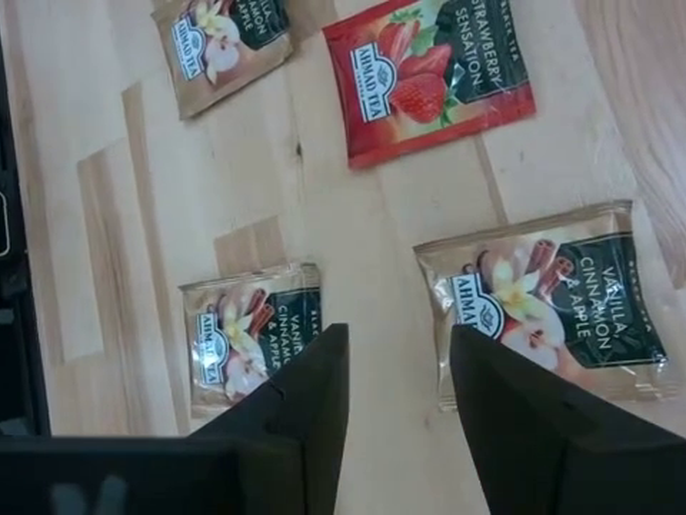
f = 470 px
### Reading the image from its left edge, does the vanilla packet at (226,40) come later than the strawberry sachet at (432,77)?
no

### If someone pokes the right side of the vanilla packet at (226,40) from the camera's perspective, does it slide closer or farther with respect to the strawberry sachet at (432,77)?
farther

